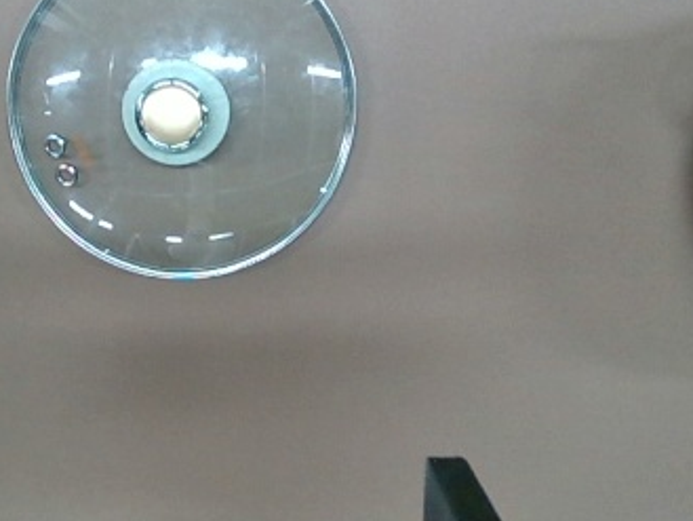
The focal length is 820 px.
Prompt: How far am I from the lid near (182, 104), measured at the fingertips? No need to be exact.
Response: 36cm

